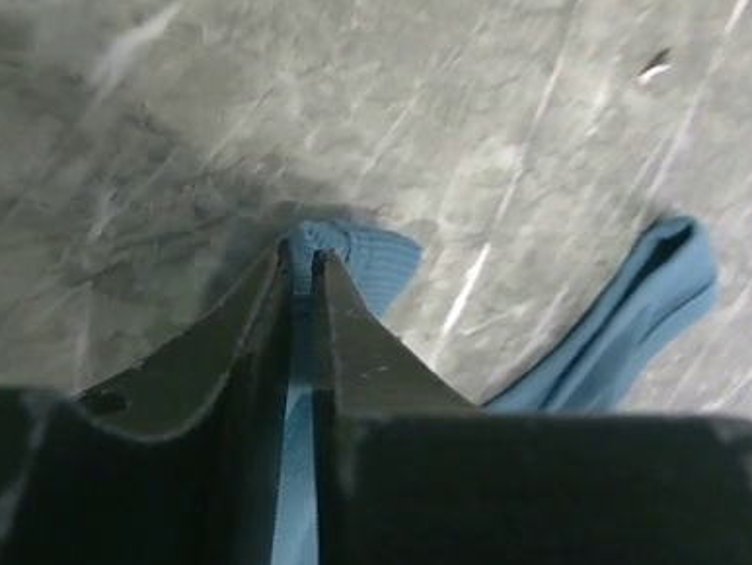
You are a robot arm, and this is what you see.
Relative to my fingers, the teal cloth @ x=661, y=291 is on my right.
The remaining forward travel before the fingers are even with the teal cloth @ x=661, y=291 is 85 mm.
